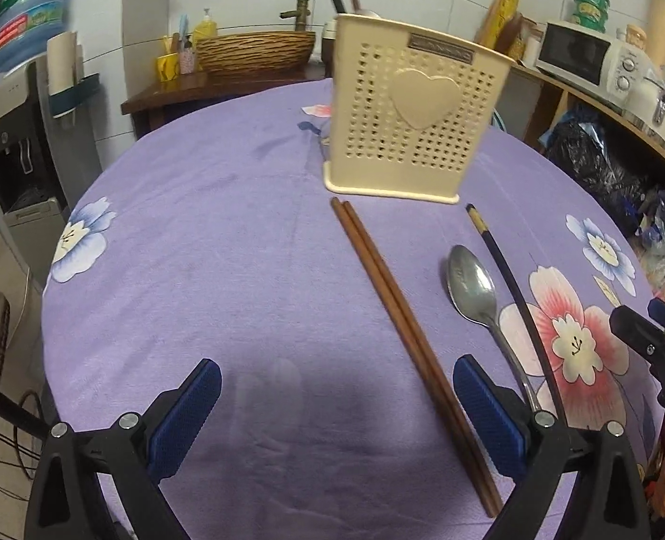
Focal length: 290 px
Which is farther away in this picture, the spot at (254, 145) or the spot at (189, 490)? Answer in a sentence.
The more distant is the spot at (254, 145).
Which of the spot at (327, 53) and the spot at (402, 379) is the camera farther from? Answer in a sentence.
The spot at (327, 53) is the farther one.
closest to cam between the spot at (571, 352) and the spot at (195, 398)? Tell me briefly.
Should be the spot at (195, 398).
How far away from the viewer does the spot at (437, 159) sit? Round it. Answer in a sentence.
It's 23 centimetres away.
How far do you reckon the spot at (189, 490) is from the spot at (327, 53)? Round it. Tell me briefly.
roughly 89 centimetres
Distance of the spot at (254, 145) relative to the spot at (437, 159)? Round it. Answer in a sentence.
They're about 20 centimetres apart.
